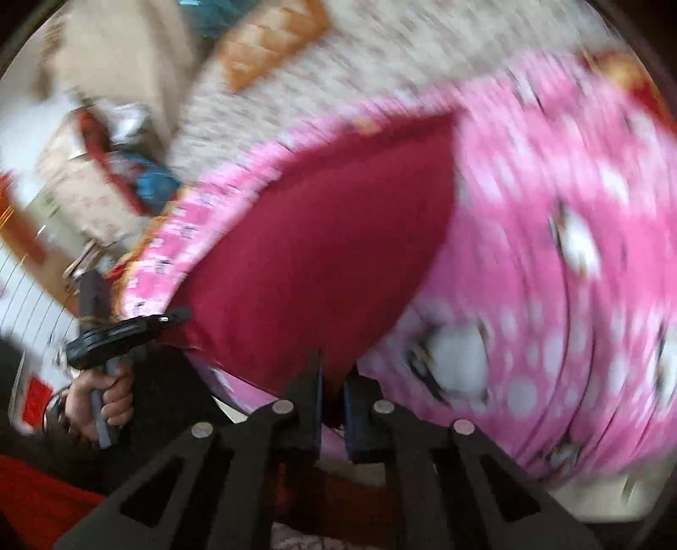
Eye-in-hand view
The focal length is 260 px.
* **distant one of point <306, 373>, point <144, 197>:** Point <144, 197>
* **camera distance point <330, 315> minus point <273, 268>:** -6.9 cm
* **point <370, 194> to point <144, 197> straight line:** 132.8 cm
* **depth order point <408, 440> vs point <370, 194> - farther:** Point <370, 194>
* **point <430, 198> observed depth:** 18.3 cm
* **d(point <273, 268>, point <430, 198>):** 15.5 cm
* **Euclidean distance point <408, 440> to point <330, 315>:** 11.8 cm
